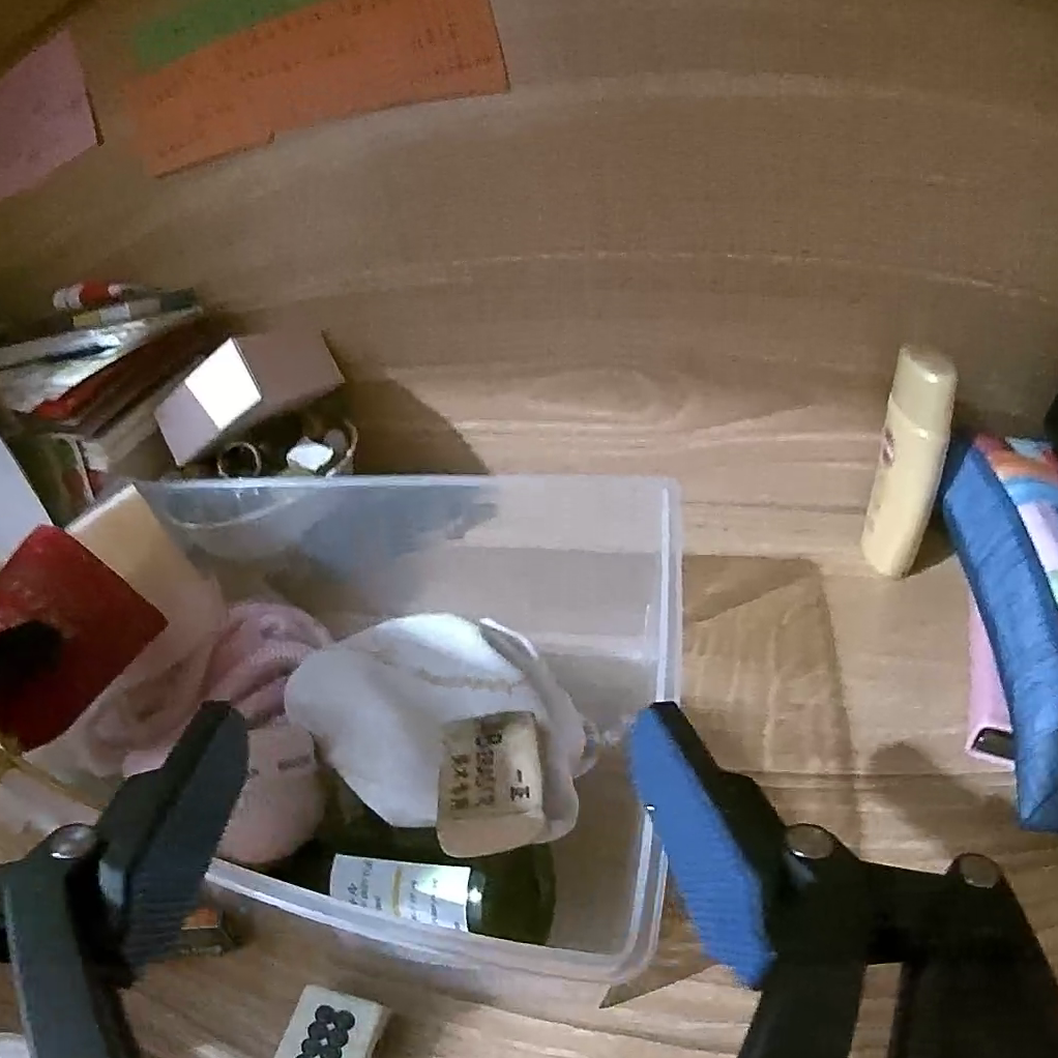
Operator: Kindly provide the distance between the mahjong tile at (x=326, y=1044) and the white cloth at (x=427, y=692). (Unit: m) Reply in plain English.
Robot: Straight line: 0.108 m.
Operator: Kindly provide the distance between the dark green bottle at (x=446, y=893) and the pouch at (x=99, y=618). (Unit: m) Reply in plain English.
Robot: Straight line: 0.142 m.
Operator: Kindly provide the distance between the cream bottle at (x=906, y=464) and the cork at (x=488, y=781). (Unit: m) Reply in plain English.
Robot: Straight line: 0.211 m.
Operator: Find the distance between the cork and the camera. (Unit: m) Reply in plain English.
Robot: It's roughly 0.136 m from the lens.
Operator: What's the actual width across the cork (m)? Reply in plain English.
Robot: About 0.023 m across.
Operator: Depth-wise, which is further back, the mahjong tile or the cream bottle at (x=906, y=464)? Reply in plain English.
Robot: The cream bottle is further away.
